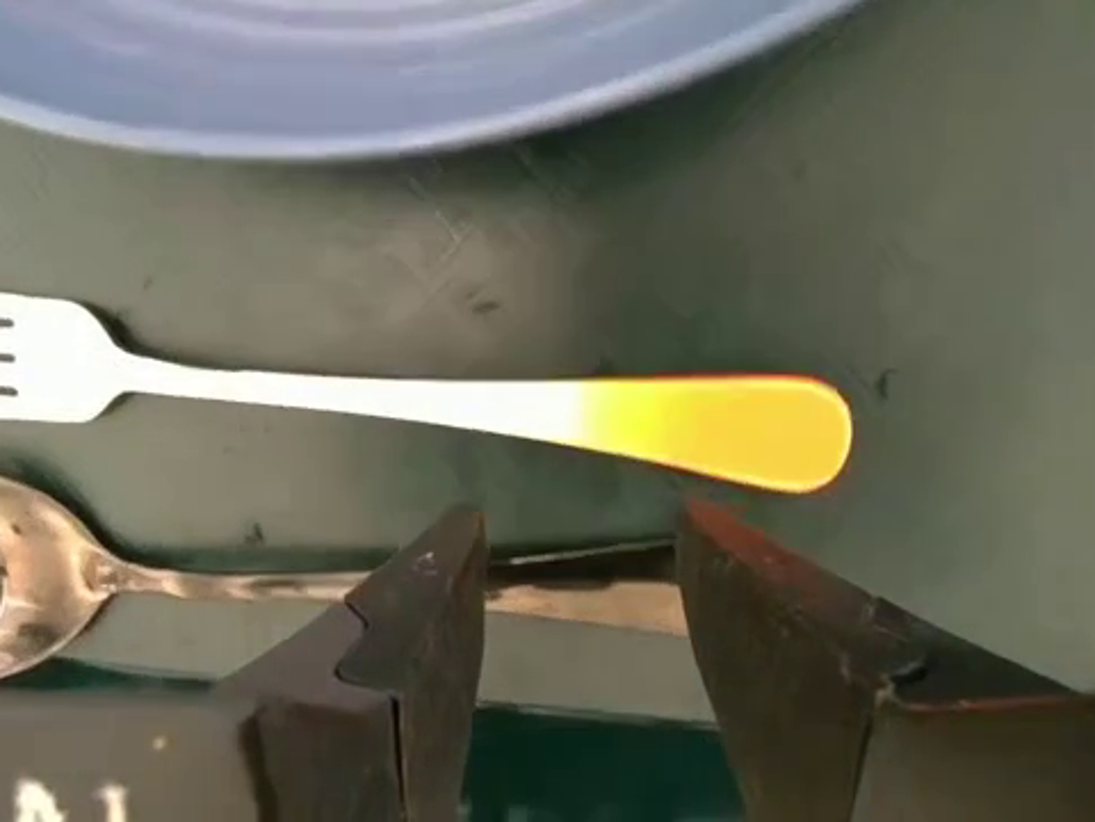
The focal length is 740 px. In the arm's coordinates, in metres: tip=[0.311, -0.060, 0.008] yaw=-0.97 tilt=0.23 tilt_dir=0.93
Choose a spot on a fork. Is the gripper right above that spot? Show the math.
Fork: at (23, 361)
Spot straight below the gripper: (581, 501)
Gap right in the image ≈ -0.107 m
Gap up in the image ≈ 0.026 m
Image right, in the arm's axes = (cos(yaw), sin(yaw)) = (cos(-0.97), sin(-0.97)) = (0.565, -0.825)
Image up, in the arm's axes = (-sin(yaw), cos(yaw)) = (0.825, 0.565)
Move = gap right × image right + gap up × image up = -0.107 × (0.565, -0.825) + 0.026 × (0.825, 0.565) = (-0.039, 0.103) m
Goal = tip + move = (0.311, -0.060) + (-0.039, 0.103) = (0.272, 0.043) m
Length of the move = √((-0.039)² + 0.103²) = 0.110 m
Lined up (within 0.02 m)? 0.110 ≥ 0.02, so no
